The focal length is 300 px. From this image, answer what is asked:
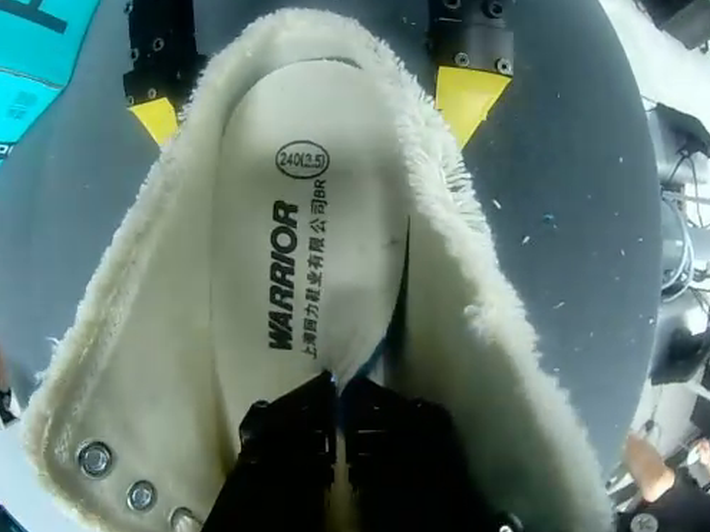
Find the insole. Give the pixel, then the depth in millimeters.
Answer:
(303,244), 95 millimeters

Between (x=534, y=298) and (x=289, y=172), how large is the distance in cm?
10.6

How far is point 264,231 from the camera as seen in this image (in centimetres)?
9.4

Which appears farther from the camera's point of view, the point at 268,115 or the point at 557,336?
the point at 557,336

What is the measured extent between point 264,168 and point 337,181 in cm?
2.4

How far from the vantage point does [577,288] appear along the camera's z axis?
107 millimetres

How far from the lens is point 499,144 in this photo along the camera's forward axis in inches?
4.12

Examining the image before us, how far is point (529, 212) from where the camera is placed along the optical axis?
0.348ft

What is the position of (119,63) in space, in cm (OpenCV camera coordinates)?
(-15.2, -13.5, 11.9)

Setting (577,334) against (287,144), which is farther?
(577,334)

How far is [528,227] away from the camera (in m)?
0.107

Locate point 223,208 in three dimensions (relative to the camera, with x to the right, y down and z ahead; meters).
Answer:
(-0.043, -0.019, 0.091)

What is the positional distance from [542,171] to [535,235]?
27mm

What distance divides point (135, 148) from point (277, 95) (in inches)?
4.01

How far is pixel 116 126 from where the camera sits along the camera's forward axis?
123mm

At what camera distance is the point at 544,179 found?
104 millimetres

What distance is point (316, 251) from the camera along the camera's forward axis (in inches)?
3.75
